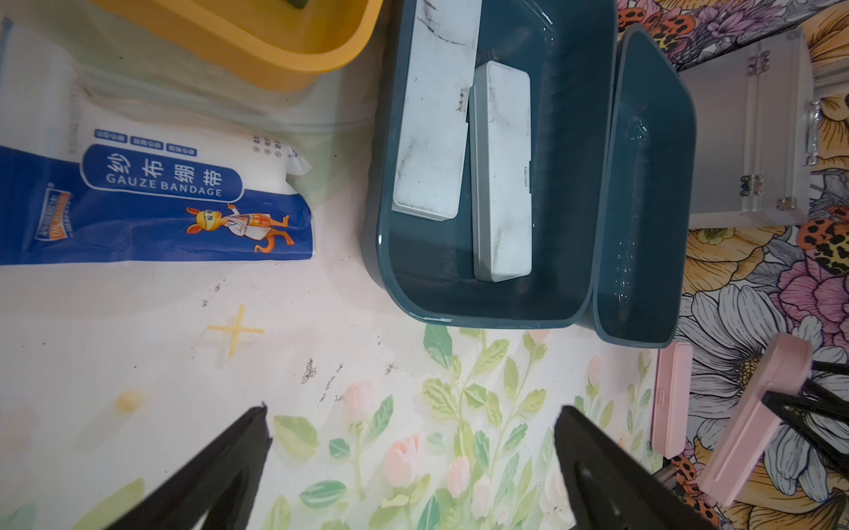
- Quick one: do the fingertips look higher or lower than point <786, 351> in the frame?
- lower
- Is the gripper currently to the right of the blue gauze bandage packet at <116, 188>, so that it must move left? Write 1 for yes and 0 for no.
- 1
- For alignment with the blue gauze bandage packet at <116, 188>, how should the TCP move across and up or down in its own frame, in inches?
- 5.6 inches left, then 2.0 inches up
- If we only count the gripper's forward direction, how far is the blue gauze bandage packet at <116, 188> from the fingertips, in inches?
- roughly 3.1 inches
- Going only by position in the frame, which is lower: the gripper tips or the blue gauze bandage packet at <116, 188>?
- the gripper tips
